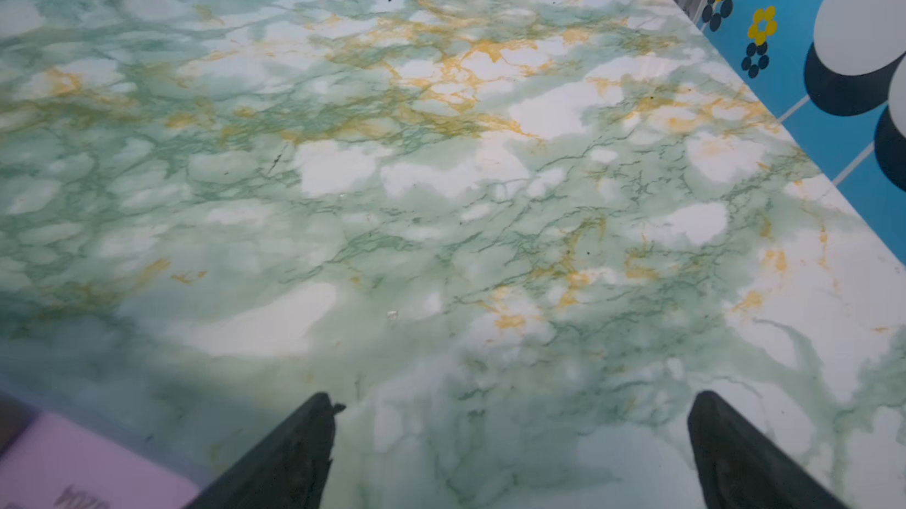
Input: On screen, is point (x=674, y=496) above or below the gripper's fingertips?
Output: below
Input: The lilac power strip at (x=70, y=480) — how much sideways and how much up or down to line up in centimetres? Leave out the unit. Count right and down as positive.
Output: [-10.7, 0.9]
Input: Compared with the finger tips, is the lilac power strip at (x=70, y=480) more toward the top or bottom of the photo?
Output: bottom
